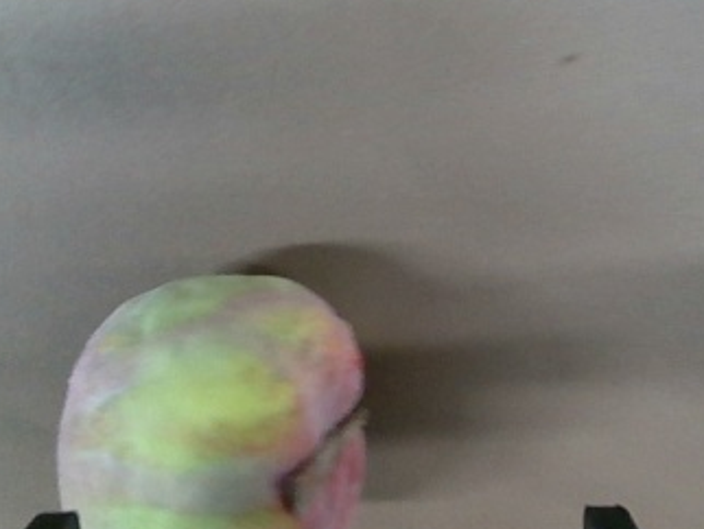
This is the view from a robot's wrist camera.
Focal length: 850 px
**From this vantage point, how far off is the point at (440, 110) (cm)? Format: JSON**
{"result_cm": 20.6}

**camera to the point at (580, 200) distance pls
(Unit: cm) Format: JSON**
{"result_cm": 20.7}

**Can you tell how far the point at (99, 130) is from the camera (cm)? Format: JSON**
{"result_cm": 22.5}

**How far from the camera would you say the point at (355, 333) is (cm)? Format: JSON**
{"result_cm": 23.2}

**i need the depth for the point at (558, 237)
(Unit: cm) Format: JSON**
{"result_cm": 21.1}

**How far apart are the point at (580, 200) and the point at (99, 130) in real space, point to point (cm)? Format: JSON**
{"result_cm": 12.6}

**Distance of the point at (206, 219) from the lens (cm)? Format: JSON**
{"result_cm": 22.8}

